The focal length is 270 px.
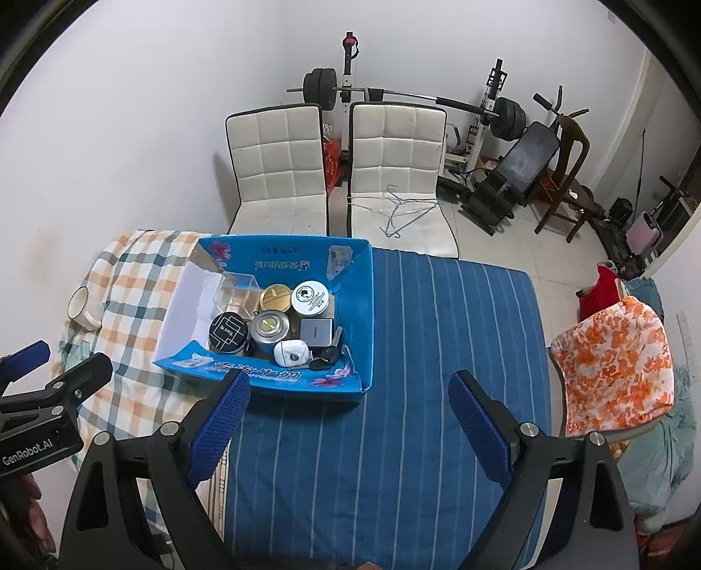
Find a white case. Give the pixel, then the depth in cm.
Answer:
[289, 352], 40.6 cm

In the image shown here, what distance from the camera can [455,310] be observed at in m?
0.51

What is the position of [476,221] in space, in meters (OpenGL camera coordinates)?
(0.894, 0.534, -1.679)

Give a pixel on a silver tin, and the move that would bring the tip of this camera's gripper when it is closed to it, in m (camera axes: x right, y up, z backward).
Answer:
[269,329], offset (-0.129, -0.015, -0.298)

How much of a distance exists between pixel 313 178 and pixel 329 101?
2.777ft

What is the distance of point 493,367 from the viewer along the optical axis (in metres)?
0.45

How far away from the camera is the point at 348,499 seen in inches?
13.30

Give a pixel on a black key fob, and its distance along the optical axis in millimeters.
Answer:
(326,358), 411 millimeters

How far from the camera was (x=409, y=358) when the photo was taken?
0.46m

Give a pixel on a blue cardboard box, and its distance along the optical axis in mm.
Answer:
[357, 307], 421 mm

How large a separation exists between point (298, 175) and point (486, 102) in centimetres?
143.3

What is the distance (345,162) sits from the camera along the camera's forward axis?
1.77 m

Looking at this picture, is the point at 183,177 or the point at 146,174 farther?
the point at 183,177

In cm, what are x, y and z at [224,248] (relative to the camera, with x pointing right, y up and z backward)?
(-23.4, 9.3, -46.5)

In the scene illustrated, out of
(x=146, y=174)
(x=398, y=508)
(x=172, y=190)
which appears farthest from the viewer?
(x=172, y=190)

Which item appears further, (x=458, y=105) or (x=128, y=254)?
(x=458, y=105)

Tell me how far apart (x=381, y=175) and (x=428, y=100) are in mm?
1040

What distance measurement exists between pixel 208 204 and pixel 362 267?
1030 mm

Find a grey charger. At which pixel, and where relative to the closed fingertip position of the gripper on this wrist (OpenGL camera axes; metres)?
(316, 331), offset (-0.055, -0.020, -0.317)

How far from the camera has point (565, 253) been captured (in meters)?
1.58

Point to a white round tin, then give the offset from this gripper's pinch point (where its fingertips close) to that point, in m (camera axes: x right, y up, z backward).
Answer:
(309, 297), offset (-0.068, 0.037, -0.340)

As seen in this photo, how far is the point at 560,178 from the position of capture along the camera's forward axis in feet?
4.42

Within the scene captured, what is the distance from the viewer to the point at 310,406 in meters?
0.42
